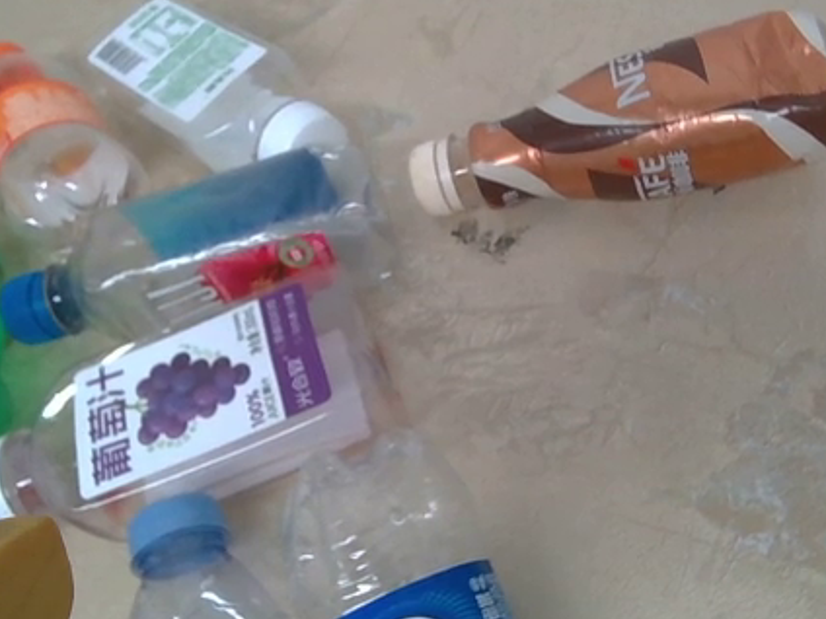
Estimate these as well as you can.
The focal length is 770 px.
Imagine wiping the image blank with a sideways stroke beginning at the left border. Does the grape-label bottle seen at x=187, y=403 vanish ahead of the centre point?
yes
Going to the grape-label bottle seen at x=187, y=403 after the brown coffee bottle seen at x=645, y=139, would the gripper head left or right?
left
